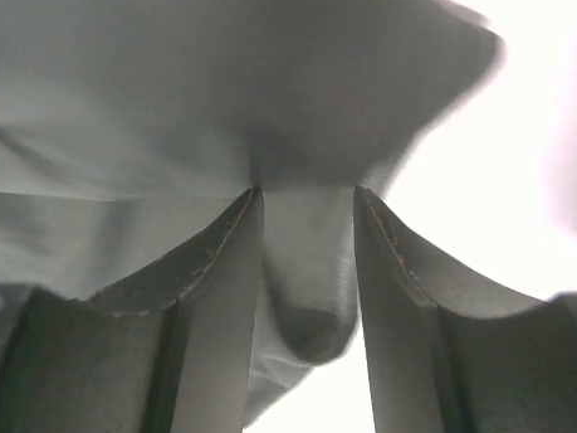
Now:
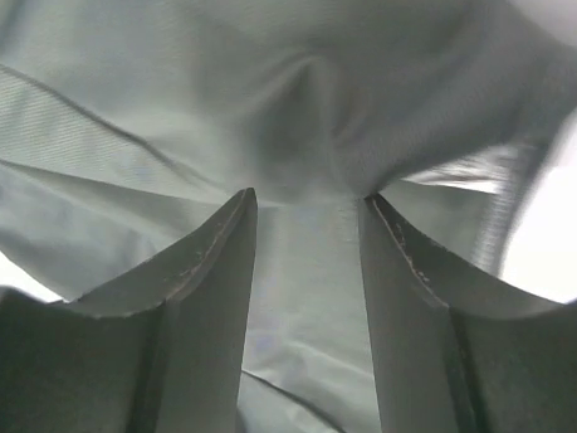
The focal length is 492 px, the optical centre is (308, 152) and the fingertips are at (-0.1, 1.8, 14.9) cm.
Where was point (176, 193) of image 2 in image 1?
[33, 191]
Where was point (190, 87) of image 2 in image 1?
[85, 75]
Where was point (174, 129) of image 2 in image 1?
[49, 119]
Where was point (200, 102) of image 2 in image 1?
[95, 92]
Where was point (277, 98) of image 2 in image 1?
[180, 88]
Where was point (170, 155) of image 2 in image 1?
[39, 150]
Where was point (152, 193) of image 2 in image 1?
out of view
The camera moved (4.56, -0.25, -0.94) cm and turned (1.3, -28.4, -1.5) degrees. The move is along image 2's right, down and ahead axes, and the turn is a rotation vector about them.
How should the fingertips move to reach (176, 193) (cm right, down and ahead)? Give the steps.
Same point in image 1: (33, 191)
Lens distortion: small
Corrected for the turn = (33, 191) rotated by (-1.3, 28.4, 1.5) degrees = (300, 193)
Parallax in x = 300 - 176 = 124 px
Pixels from centre = 300 - 308 = -8 px
Depth = (focal length × move right - pixels from centre × move ahead) / parallax = (492 × 4.56 - (-8) × (-0.94)) / 124 = (2243.52 - 7.52) / 124 = 2236 / 124 = 18.0 cm
Right of the camera = (x - centre x) × depth / focal length = (176 - 308) × 18.0 / 492 = -4.8 cm
Down from the camera = (y - centre y) × depth / focal length = (193 - 152) × 18.0 / 492 = 1.5 cm
Offset = (right, down, depth) - fingertips = (-4.8, 1.5, 18.0) - (-0.1, 1.8, 14.9) = (-4.7, -0.3, 3.1) cm
Is that point where the fingertips would close? no
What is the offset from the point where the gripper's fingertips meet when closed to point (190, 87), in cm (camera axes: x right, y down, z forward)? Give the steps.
Same point in image 1: (85, 75)
Lens distortion: small
Corrected for the turn = (85, 75) rotated by (-1.3, 28.4, 1.5) degrees = (345, 91)
Parallax in x = 345 - 190 = 155 px
Pixels from centre = 345 - 308 = 37 px
Depth = (focal length × move right - pixels from centre × move ahead) / parallax = (492 × 4.56 - 37 × (-0.94)) / 155 = (2243.52 - (-34.78)) / 155 = 2278.3 / 155 = 14.7 cm
Right of the camera = (x - centre x) × depth / focal length = (190 - 308) × 14.7 / 492 = -3.5 cm
Down from the camera = (y - centre y) × depth / focal length = (87 - 152) × 14.7 / 492 = -1.9 cm
Offset = (right, down, depth) - fingertips = (-3.5, -1.9, 14.7) - (-0.1, 1.8, 14.9) = (-3.4, -3.7, -0.2) cm
Is that point where the fingertips would close? no
